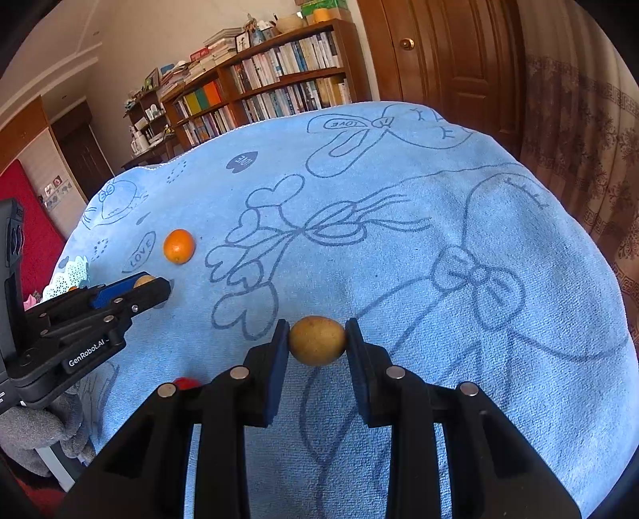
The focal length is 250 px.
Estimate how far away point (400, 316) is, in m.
0.147
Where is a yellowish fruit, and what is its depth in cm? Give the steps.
Pixel: (317, 339)
Endpoints: (317, 315), (317, 366)
Span in the image = 366 - 315 = 51 px
Real span ≈ 2.4 cm
Depth = focal length * real span / span in the image = 250 * 2.4 / 51 = 11.8 cm
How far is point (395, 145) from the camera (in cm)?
29.8
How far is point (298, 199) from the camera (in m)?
0.265
